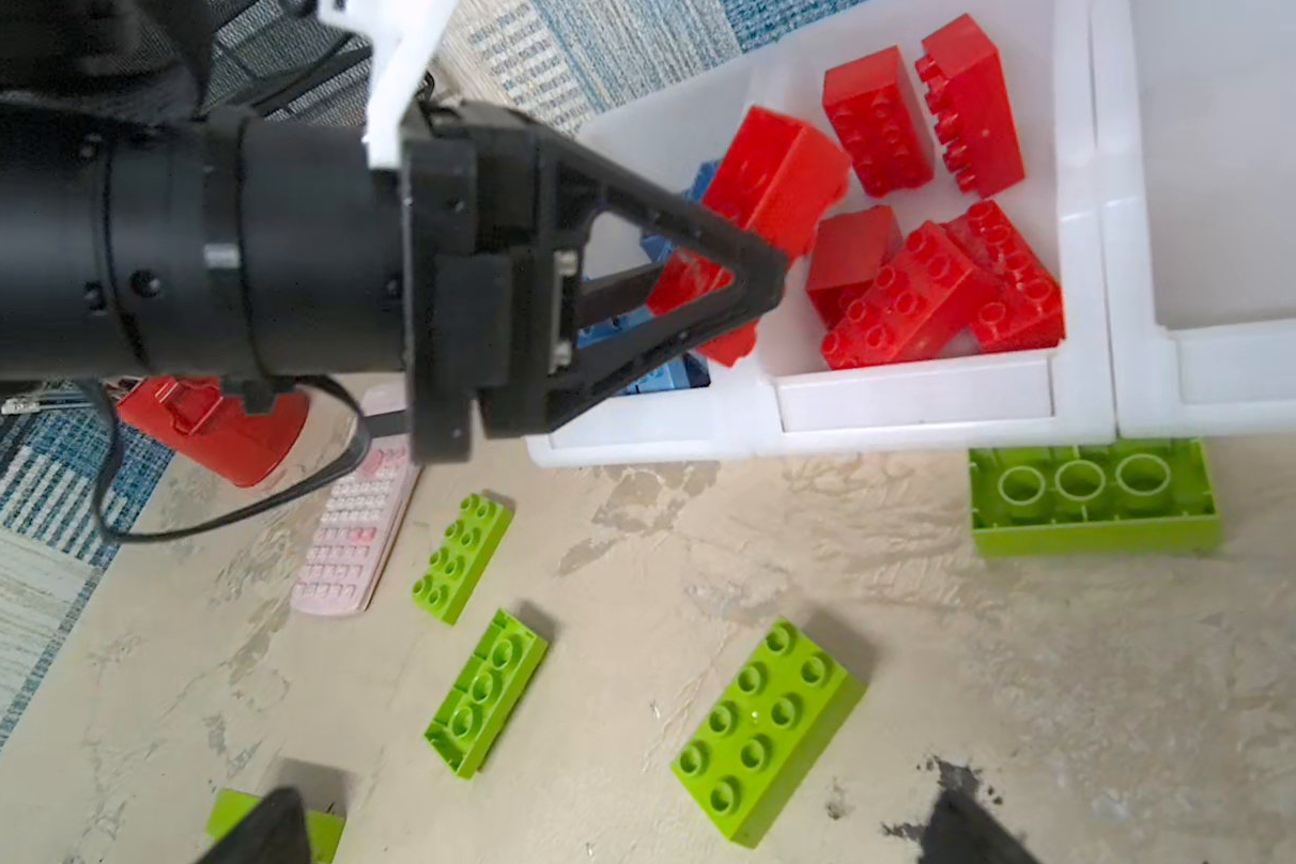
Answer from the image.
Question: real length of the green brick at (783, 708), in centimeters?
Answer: around 6.2 cm

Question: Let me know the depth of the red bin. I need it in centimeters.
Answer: around 53.3 cm

